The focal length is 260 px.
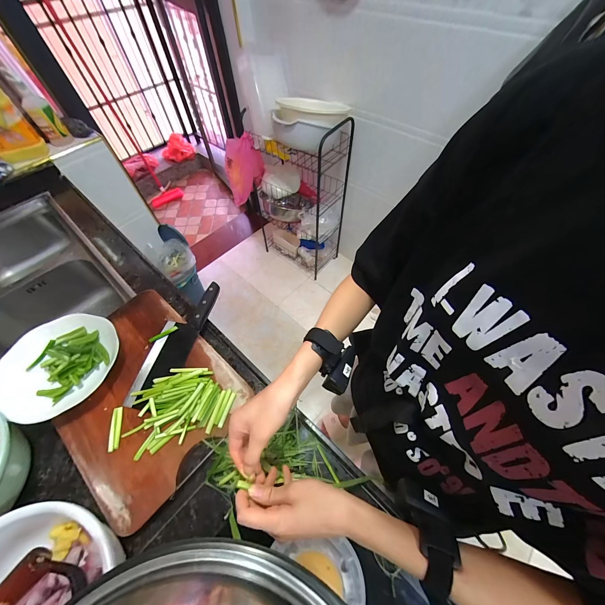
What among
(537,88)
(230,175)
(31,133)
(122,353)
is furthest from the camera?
(230,175)

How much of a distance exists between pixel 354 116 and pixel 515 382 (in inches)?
47.85

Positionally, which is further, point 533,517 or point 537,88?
point 533,517

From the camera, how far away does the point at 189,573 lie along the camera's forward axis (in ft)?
0.823

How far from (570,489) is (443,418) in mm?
100

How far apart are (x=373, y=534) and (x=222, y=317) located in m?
1.357

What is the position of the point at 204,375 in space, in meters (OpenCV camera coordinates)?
(-0.192, 0.143, 0.497)

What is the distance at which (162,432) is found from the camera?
17.32 inches

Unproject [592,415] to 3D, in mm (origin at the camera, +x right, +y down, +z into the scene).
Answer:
(181, 70, 159)

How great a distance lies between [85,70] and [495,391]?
2998 millimetres

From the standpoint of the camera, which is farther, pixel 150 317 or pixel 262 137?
pixel 262 137

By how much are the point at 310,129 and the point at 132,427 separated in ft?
3.645

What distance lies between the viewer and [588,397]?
16.1 centimetres

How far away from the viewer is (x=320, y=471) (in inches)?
17.00

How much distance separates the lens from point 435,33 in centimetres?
81.5

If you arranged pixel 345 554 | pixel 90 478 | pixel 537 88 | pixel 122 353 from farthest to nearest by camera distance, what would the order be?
pixel 122 353
pixel 90 478
pixel 345 554
pixel 537 88

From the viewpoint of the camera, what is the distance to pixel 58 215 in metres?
0.890

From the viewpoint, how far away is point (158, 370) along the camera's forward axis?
0.516m

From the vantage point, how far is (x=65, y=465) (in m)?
0.455

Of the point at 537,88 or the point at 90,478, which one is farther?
the point at 90,478

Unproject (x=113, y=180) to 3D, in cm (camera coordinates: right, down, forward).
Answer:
(-80.7, -52.2, 108.9)

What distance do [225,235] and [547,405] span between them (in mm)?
2147

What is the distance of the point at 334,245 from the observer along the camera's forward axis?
1.683 metres
